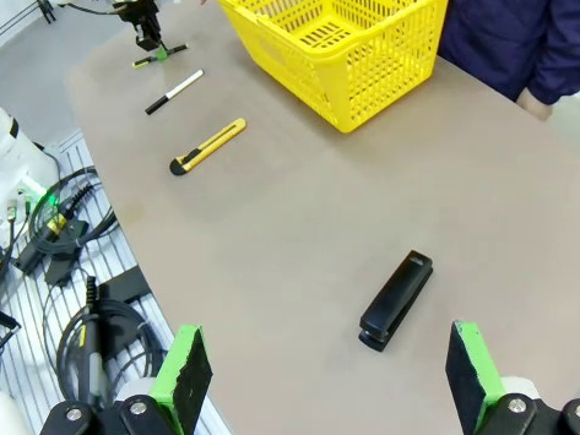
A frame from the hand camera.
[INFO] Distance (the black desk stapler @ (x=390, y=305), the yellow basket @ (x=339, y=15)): 593 mm
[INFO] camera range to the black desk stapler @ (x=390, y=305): 464 mm
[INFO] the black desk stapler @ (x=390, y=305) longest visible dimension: 121 mm
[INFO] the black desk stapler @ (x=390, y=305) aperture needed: 37 mm
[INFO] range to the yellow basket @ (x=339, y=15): 823 mm
